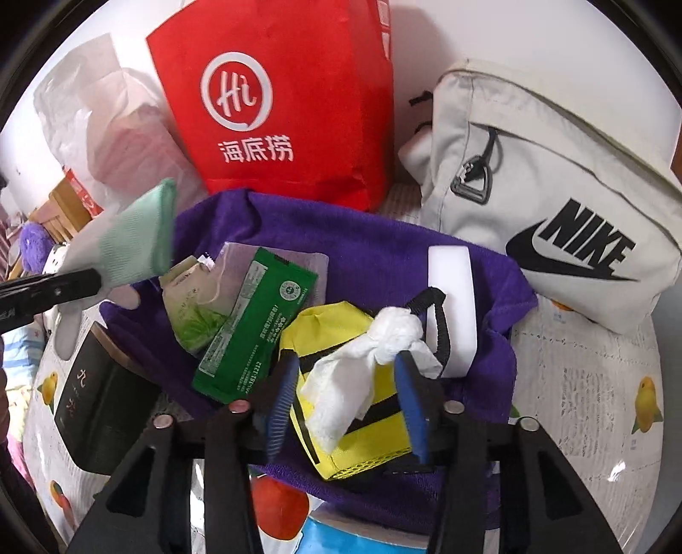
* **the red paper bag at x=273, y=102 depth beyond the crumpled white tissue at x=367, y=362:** 0.034 m
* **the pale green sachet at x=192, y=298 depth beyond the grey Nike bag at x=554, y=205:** 0.051 m
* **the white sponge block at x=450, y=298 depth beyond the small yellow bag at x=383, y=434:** 0.022 m
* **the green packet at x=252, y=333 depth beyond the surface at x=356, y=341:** 0.037 m
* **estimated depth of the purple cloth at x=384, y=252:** 0.234 m
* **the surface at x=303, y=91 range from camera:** 0.160 m
